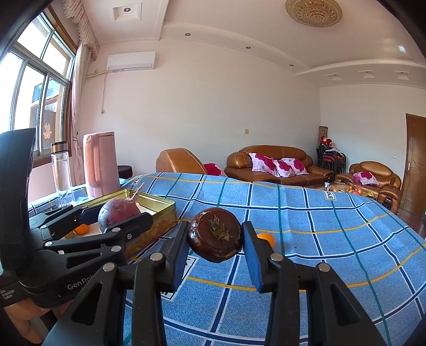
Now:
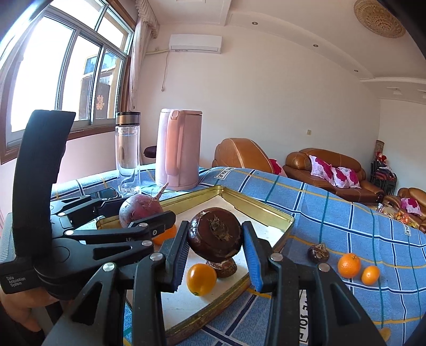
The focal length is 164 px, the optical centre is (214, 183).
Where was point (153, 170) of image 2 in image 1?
[85, 187]
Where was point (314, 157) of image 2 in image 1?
[254, 154]
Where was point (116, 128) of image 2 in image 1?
[52, 156]
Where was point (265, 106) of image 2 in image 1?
[200, 113]
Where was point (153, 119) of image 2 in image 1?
hidden
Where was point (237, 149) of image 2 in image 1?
[170, 159]
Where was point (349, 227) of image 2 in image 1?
[247, 205]
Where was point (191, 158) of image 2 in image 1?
[109, 172]
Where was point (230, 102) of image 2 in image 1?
[166, 115]
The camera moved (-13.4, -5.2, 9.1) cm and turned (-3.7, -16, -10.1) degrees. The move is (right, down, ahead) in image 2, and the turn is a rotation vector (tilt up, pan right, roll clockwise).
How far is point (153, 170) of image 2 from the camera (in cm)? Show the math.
Same point in image 1: (85, 187)
Lens distortion: too large to triangulate
Depth: about 52.7 cm
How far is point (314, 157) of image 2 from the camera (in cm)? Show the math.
Same point in image 1: (254, 154)
Lens distortion: too large to triangulate
Depth: about 218.0 cm
